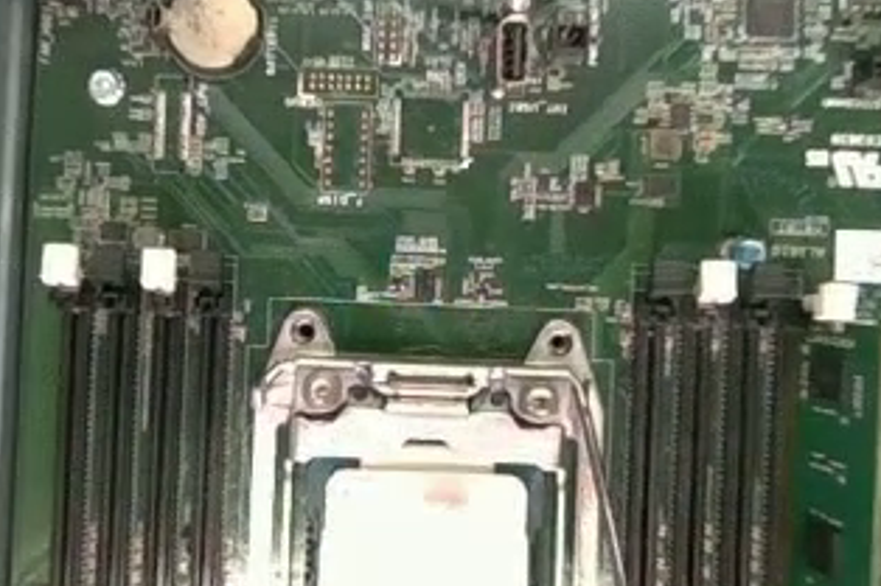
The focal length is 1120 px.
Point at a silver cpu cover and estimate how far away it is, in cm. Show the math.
Location: (408, 391)
Edge pixels: (251, 527), (596, 536)
Span in pixels = √((596 - 251)² + (536 - 527)²) = 345 px
Physical span ≈ 7.4 cm
Depth = focal length × physical span / span in pixels = 1120 × 7.4 / 345 = 24.0 cm
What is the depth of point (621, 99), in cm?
24.5
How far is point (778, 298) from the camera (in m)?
0.231
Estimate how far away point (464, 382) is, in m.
0.237
